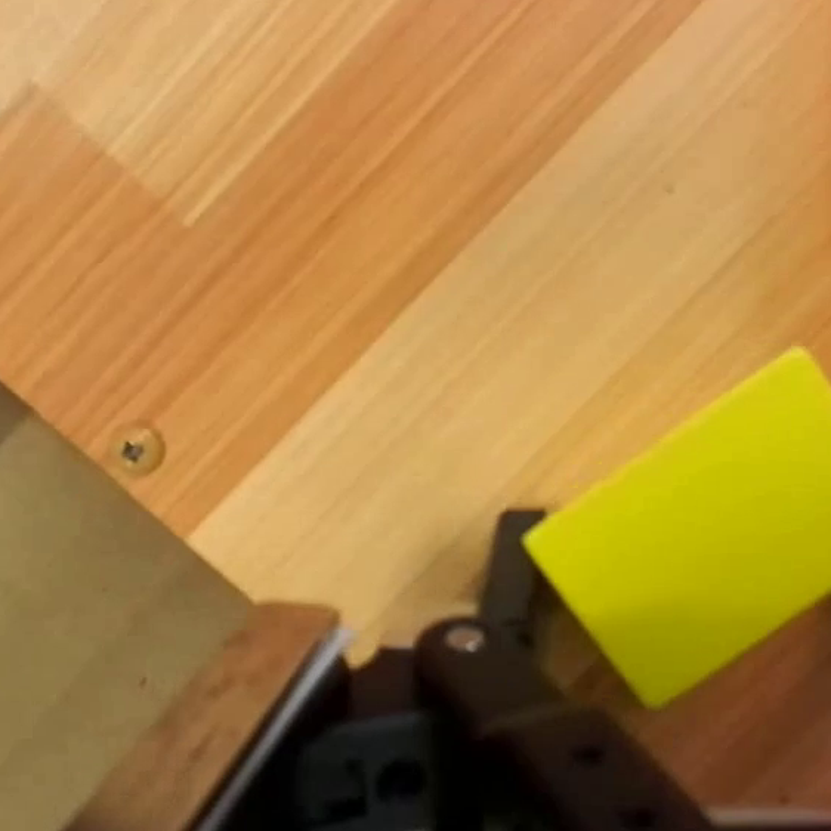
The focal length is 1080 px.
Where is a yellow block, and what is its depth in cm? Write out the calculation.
Location: (750, 513)
Endpoints: (661, 441), (786, 620)
Size in the image = sqrt((786 - 661)^2 + (620 - 441)^2) = 218 px
Actual size ≈ 3.1 cm
Distance = focal length * actual size / size in the image = 1080 * 3.1 / 218 = 15.4 cm
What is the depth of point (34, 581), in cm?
25.9
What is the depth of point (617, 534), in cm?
14.7
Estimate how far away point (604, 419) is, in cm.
16.8
